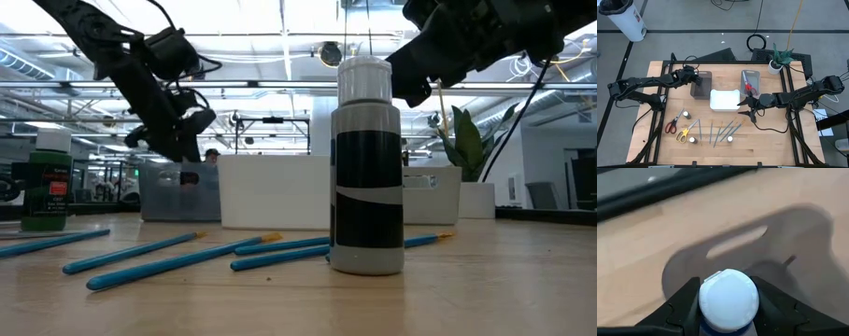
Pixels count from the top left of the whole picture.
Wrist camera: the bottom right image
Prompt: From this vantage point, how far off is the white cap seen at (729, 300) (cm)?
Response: Approximately 8.6 cm.

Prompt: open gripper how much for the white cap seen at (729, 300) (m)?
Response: It measures about 0.027 m.

